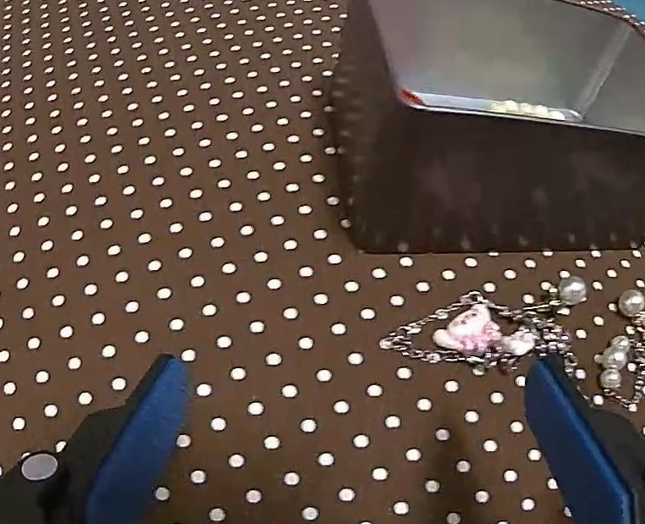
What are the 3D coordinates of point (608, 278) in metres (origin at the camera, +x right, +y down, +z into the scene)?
(0.121, 0.009, 0.198)

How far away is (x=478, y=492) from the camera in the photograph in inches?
5.70

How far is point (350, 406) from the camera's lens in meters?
0.16

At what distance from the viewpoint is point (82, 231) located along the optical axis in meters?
0.18

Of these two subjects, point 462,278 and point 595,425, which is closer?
point 595,425

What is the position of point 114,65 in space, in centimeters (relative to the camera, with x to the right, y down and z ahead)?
(-10.4, -9.4, 22.9)

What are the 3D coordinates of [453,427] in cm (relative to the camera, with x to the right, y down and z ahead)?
(4.1, 5.3, 15.6)

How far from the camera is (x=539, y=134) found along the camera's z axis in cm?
14.2

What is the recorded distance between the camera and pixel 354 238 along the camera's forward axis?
0.19 m

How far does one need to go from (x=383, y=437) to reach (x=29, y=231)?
144 millimetres

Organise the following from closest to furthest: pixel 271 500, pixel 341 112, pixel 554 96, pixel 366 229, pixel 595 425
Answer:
pixel 595 425
pixel 271 500
pixel 366 229
pixel 341 112
pixel 554 96

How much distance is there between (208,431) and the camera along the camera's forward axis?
0.14m

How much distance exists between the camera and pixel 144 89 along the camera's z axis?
0.727 feet

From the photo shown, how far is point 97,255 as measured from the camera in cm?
17.1

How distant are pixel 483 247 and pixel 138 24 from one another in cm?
21.2

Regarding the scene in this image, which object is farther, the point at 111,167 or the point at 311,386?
the point at 111,167

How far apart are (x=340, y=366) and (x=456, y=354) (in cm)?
4.0

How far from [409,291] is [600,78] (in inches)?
6.41

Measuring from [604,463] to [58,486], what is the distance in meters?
0.09

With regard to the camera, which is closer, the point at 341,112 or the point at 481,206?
the point at 481,206

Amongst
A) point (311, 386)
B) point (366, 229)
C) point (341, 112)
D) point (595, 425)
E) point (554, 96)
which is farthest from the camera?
point (554, 96)

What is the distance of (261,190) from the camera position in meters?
0.20

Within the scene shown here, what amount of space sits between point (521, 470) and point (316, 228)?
0.11 m
